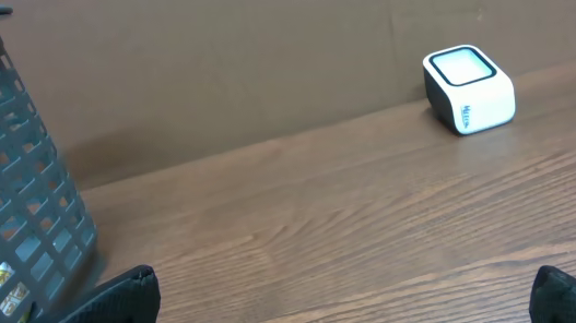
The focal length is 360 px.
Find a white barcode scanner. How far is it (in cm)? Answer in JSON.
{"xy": [469, 84], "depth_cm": 47.7}
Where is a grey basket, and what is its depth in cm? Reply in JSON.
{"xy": [42, 229], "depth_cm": 32.0}
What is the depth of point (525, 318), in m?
0.089
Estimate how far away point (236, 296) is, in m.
0.331
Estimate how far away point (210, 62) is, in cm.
58.3
